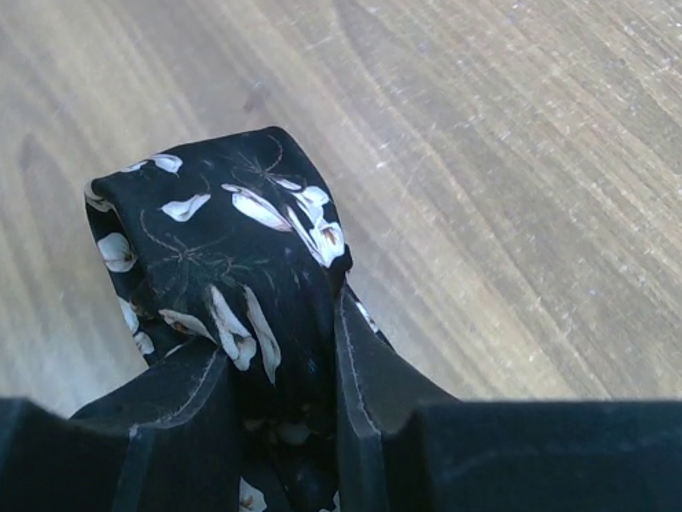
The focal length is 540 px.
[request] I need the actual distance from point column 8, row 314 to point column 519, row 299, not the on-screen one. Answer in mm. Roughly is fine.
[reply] 162 millimeters
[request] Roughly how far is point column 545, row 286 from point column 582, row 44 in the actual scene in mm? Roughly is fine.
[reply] 110 millimeters
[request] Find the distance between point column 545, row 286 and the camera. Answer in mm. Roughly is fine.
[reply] 180 millimeters
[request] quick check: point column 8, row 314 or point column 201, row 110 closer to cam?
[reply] point column 8, row 314
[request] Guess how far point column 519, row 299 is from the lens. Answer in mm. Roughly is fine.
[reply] 178 millimeters
